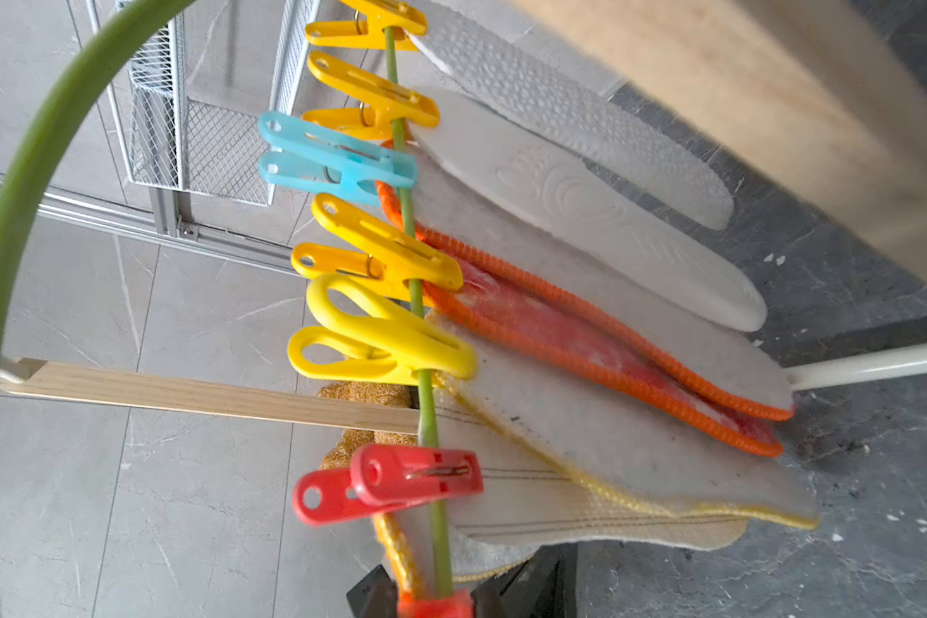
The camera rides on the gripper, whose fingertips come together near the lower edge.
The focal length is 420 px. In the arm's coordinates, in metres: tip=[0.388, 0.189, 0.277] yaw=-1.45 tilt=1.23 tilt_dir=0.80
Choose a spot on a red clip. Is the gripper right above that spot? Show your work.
Red clip: at (393, 478)
Where the gripper would land: (899, 570)
Error right in the image ≈ -0.013 m
Error up in the image ≈ 0.027 m
Image right, in the arm's axes = (cos(yaw), sin(yaw)) = (cos(-1.45), sin(-1.45)) = (0.121, -0.993)
Image up, in the arm's axes = (-sin(yaw), cos(yaw)) = (0.993, 0.121)
Move = error right × image right + error up × image up = -0.013 × (0.121, -0.993) + 0.027 × (0.993, 0.121) = (0.025, 0.016) m
Goal = tip + move = (0.388, 0.189) + (0.025, 0.016) = (0.413, 0.205) m
Distance to move = √(0.025² + 0.016²) = 0.030 m
Lined up (within 0.02 m)? 0.030 ≥ 0.02, so no
